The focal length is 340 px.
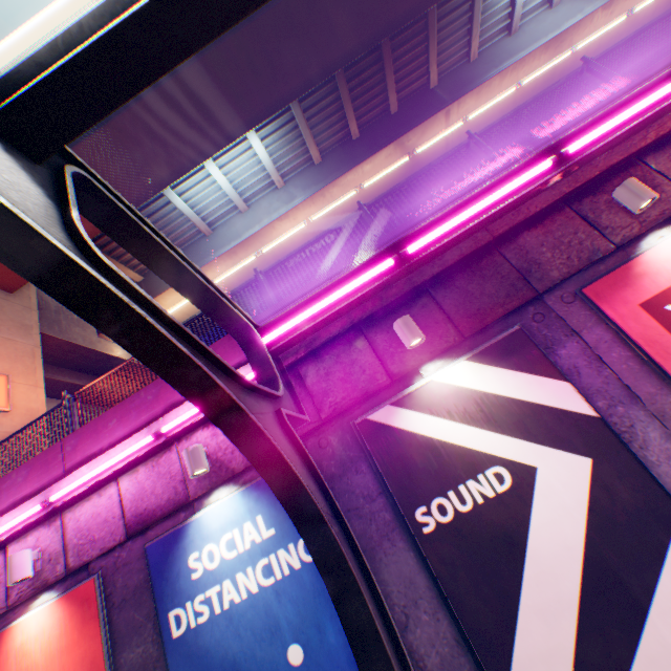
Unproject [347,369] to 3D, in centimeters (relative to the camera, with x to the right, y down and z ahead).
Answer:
(19, 52, 517)

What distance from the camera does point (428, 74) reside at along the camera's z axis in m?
12.8

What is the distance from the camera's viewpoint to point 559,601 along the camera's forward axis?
3531 millimetres

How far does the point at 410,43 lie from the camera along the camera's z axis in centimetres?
1156

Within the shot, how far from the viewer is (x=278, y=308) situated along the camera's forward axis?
19.6ft

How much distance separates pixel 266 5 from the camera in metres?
8.14

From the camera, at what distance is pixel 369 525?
14.4 feet

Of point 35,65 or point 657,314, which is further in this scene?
point 657,314

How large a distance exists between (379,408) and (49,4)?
1143 cm

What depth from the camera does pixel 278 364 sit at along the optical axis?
4797mm

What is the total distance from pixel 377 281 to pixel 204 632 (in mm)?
5147

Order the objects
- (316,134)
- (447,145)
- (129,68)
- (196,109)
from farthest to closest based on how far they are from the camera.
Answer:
(447,145) > (316,134) > (196,109) > (129,68)

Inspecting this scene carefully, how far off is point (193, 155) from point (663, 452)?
11.9 meters

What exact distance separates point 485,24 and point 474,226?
13376mm

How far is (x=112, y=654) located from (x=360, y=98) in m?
15.8

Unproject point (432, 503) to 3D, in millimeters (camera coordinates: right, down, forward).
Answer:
(1201, 2085, 4156)

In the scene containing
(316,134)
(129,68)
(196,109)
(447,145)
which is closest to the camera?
(129,68)

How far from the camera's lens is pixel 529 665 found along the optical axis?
11.3 feet

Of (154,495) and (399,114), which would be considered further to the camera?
(399,114)

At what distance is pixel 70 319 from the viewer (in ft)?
42.1

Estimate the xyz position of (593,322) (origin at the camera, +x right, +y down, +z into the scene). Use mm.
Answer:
(3424, -174, 4445)

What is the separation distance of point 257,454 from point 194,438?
3035mm

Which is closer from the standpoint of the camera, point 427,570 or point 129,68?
point 129,68
